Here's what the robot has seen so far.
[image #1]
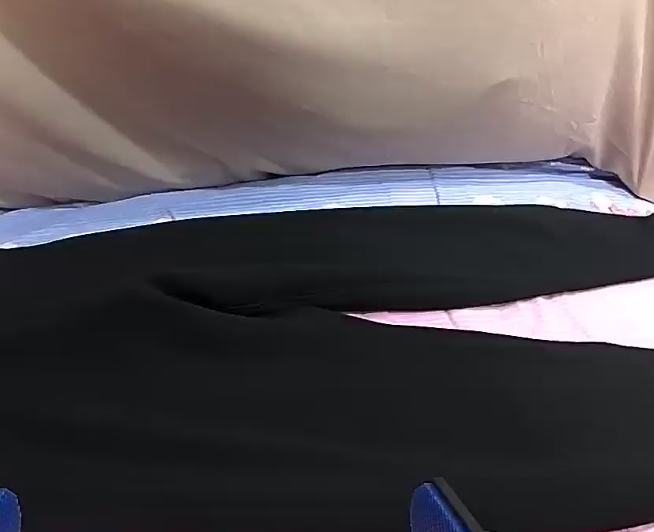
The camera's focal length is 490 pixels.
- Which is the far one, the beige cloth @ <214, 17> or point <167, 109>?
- Point <167, 109>
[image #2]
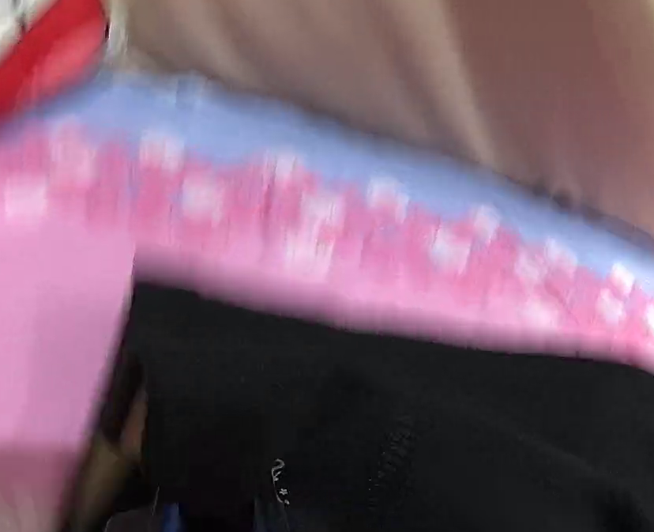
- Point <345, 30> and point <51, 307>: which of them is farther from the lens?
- Point <345, 30>
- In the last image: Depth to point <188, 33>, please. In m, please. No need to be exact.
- About 0.42 m
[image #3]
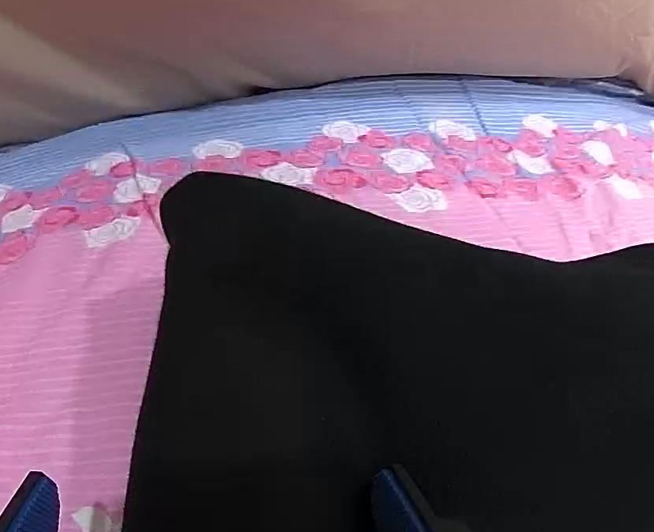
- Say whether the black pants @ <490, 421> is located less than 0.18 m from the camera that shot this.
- Yep
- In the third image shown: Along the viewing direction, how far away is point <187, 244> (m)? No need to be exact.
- About 0.19 m
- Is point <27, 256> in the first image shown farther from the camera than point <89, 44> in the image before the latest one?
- Yep
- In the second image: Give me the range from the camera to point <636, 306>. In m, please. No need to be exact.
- About 0.46 m
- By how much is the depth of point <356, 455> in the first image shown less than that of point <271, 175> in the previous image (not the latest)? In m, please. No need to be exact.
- 0.13 m
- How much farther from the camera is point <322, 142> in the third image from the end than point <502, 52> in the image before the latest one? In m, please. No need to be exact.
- 0.16 m
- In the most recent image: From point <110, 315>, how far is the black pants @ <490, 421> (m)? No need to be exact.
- About 0.18 m
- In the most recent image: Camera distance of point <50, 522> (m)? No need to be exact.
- About 0.09 m
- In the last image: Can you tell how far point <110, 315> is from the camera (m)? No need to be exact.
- About 0.22 m
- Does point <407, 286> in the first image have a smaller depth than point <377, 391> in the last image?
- Nope
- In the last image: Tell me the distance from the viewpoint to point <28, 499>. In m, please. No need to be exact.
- About 0.08 m
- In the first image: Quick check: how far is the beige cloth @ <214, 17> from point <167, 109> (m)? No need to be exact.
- About 0.13 m
